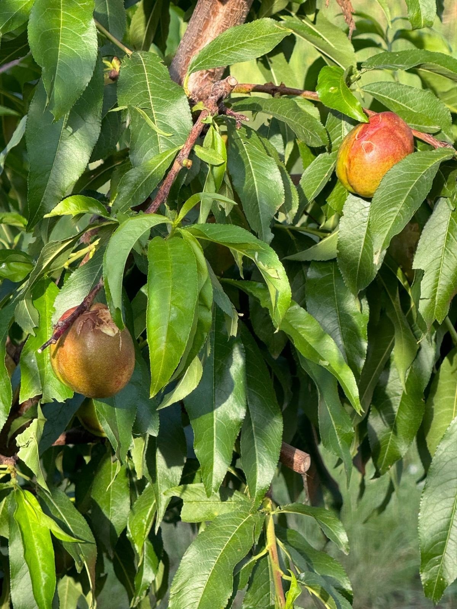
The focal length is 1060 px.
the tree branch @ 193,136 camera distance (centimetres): 60
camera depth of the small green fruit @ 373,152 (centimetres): 67
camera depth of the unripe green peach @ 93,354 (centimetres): 55
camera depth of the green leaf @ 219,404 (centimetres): 67
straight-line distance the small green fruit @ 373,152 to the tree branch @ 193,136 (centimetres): 13
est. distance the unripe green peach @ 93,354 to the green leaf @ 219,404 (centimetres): 14
